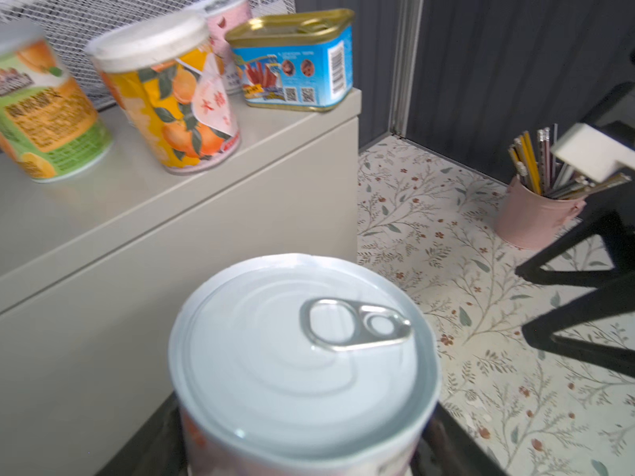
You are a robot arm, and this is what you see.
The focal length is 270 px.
* **estimated 3D distance, point [364, 52] to point [372, 138] (mm):** 236
* **nearer to lens (point [489, 397] / point [236, 63]):** point [236, 63]
* **point [372, 138] camera depth (mm):** 845
* **further back: point [362, 416] or point [364, 52]:** point [364, 52]
